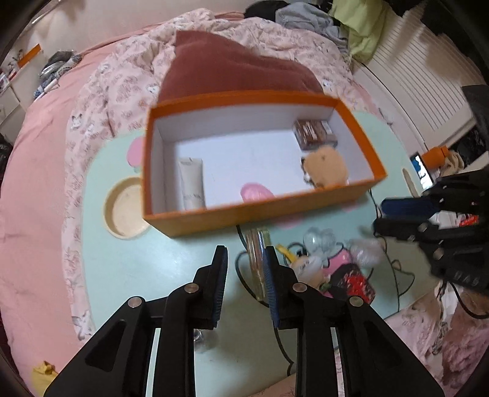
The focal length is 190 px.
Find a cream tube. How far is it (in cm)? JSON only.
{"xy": [191, 183], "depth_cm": 20.2}
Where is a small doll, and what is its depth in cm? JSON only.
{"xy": [306, 266], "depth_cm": 15.4}
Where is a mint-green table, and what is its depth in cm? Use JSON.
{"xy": [137, 275], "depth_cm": 16.4}
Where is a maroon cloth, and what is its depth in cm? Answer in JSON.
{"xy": [232, 70], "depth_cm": 24.1}
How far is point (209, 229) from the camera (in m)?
0.185
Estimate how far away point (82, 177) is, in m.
0.259
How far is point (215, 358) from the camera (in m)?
0.141
